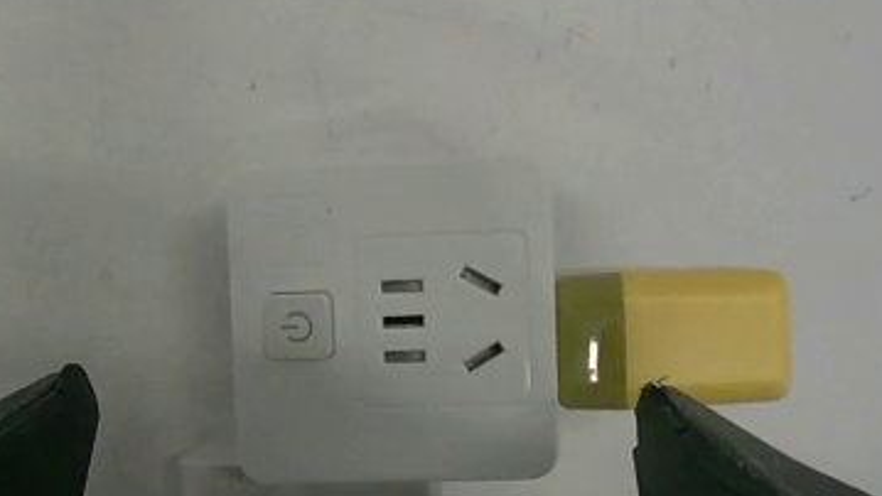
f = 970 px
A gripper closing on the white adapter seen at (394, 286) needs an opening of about 58 mm.
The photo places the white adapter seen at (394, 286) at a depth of 173 mm.
